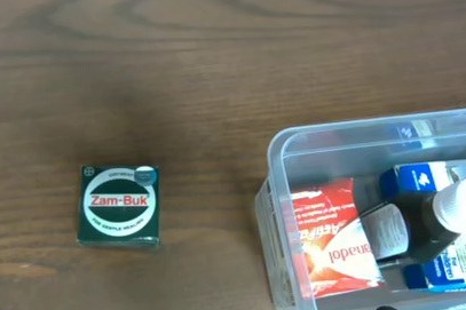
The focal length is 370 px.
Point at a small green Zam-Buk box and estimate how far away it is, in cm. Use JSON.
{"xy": [118, 203], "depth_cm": 28.9}
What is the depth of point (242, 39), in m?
0.38
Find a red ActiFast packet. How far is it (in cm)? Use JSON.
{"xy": [339, 263], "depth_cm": 26.7}
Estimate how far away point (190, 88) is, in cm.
35.5
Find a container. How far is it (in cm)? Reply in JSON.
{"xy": [320, 153], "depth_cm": 26.7}
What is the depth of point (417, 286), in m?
0.29
